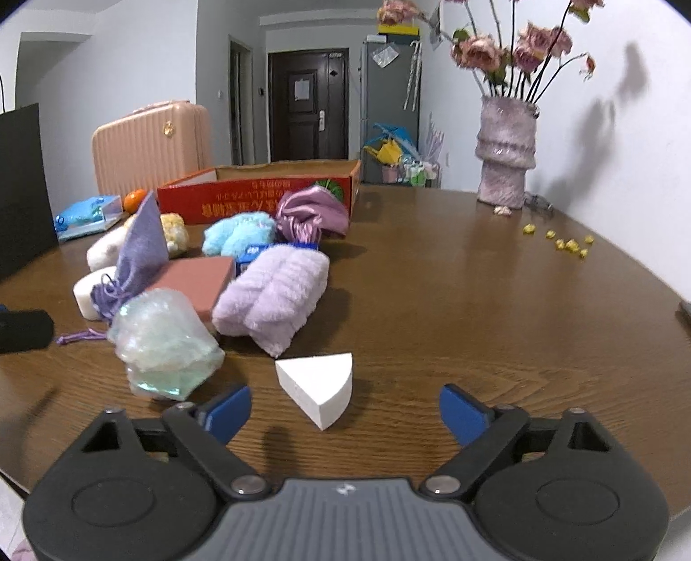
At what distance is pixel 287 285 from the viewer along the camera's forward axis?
0.22 meters

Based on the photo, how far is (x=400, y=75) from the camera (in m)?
2.69

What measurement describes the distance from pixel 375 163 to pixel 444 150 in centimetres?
116.5

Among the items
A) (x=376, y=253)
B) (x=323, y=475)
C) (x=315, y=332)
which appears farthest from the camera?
(x=376, y=253)

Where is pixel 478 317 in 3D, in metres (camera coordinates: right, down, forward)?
(0.111, 0.029, 0.261)

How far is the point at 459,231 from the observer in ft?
1.53

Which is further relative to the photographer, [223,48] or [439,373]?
[223,48]

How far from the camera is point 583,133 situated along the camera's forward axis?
22.23 inches

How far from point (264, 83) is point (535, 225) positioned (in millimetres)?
4908

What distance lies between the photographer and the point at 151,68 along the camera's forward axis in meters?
2.23

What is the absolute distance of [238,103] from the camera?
3.55 meters

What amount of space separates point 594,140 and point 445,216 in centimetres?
43.4

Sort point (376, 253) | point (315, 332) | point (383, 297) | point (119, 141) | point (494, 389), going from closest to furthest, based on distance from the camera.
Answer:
1. point (494, 389)
2. point (315, 332)
3. point (383, 297)
4. point (376, 253)
5. point (119, 141)

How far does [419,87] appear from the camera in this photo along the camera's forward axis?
2.73 m

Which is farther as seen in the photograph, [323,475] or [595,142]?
[595,142]

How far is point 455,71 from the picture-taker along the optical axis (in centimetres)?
159.5

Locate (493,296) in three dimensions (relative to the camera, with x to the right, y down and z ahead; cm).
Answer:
(14.1, 1.4, 29.3)

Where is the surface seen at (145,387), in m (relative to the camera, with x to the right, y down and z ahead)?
(-0.111, 0.057, 0.152)

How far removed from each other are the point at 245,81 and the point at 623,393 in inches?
182.84

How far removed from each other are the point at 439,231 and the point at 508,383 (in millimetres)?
306

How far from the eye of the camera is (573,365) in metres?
0.20

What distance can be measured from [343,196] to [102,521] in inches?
18.35

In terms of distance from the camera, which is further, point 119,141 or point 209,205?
point 119,141
